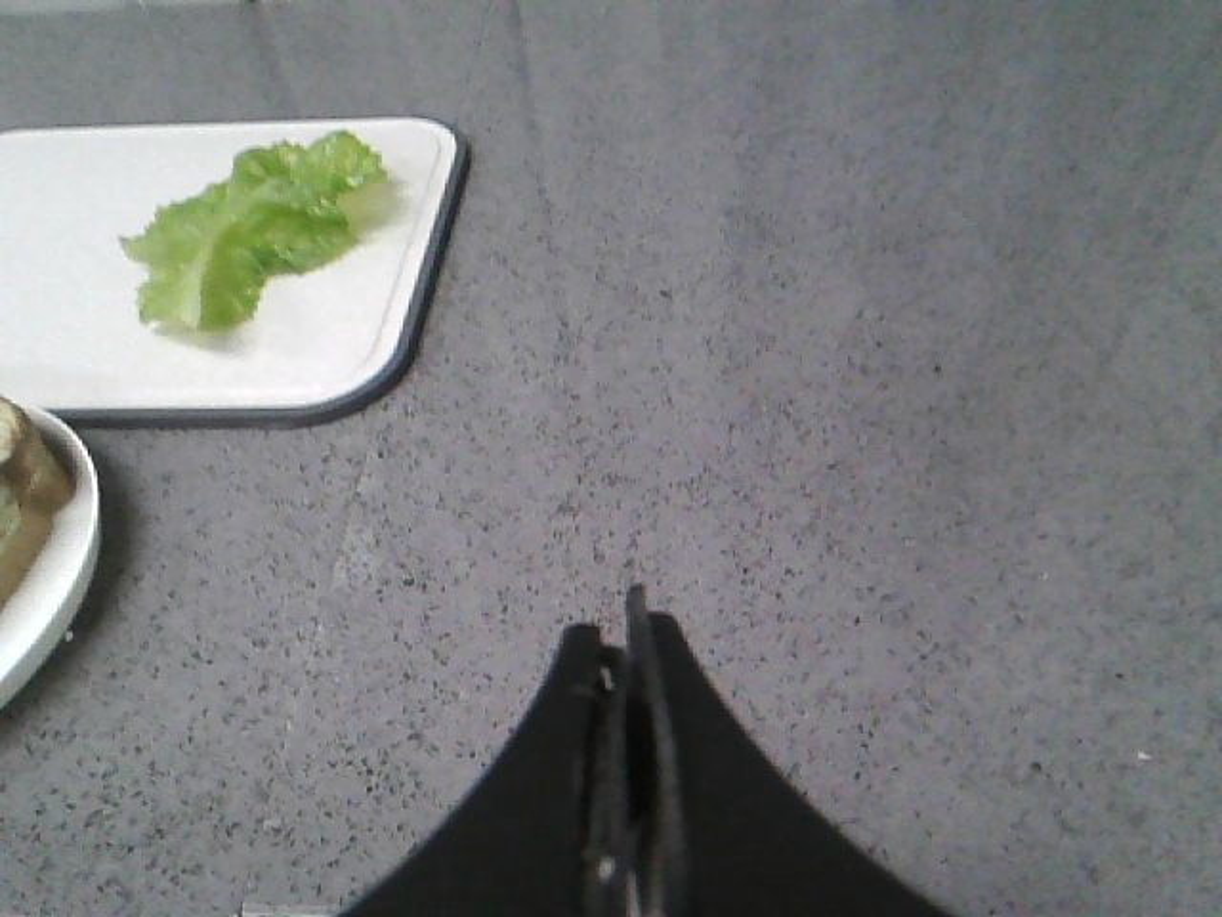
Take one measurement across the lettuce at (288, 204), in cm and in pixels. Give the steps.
True size ~ 13.6 cm
Opposite edges: (140, 307), (370, 149)
Size in the image = sqrt((370 - 140)**2 + (307 - 149)**2) = 279 px
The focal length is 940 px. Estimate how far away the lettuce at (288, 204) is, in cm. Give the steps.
Distance from the camera = focal length * true size / size in the image = 940 * 13.6 / 279 = 45.8 cm
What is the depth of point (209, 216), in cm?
47.3
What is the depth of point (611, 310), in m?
0.435
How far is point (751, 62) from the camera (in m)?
0.585
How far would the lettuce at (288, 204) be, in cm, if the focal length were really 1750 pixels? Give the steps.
Distance from the camera = focal length * true size / size in the image = 1750 * 13.6 / 279 = 85.3 cm
